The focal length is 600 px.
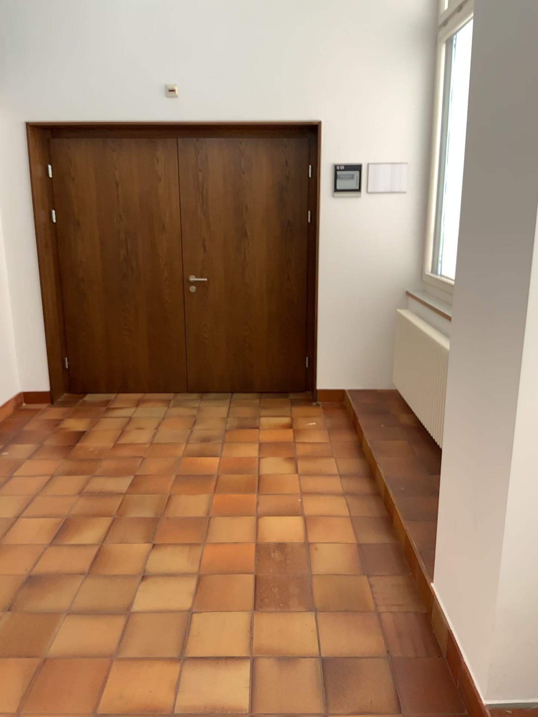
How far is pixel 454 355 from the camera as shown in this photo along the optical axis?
1917mm

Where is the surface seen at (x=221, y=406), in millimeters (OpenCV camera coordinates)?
(-378, 452, 4891)

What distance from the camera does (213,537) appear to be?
9.72ft

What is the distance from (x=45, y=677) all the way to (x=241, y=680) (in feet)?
2.24

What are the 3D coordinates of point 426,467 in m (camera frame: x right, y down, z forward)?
(0.92, 0.69, 3.52)

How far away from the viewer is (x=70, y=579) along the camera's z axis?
262 cm

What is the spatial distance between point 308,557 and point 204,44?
143 inches

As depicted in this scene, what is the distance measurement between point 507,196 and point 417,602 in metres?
1.66

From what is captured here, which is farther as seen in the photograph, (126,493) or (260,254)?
(260,254)

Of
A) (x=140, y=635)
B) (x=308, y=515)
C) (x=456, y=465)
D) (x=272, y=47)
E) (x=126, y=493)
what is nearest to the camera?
(x=456, y=465)

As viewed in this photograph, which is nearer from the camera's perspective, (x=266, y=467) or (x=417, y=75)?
(x=266, y=467)

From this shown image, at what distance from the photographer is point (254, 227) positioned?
494cm

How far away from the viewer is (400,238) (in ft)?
15.5

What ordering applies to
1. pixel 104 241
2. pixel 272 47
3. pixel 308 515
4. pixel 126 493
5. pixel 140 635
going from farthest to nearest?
1. pixel 104 241
2. pixel 272 47
3. pixel 126 493
4. pixel 308 515
5. pixel 140 635

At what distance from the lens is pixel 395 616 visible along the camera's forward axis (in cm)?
239

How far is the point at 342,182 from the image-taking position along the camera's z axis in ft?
15.1

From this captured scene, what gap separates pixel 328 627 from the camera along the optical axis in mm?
2334

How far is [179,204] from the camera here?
4.89 metres

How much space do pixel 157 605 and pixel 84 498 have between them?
1085 mm

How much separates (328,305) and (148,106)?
2023 mm

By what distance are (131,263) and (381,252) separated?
2.04 m

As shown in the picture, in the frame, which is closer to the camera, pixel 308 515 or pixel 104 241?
pixel 308 515

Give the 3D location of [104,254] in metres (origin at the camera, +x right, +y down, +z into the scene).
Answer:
(-1.36, -0.79, 4.98)
